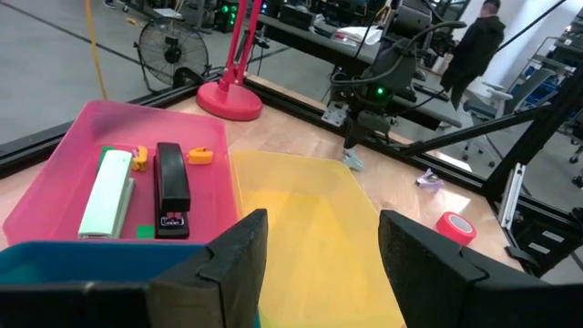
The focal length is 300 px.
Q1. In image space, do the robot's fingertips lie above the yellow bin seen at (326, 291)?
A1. Yes.

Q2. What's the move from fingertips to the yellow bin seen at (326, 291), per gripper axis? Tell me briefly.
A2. 2.8 centimetres right, 20.0 centimetres down and 17.9 centimetres forward.

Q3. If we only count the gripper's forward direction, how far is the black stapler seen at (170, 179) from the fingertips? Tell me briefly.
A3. About 21.8 centimetres.

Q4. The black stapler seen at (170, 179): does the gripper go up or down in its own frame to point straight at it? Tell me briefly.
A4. You'd move down.

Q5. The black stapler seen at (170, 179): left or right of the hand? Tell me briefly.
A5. From what I can see, left.

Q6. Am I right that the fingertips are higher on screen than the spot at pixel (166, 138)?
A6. No.

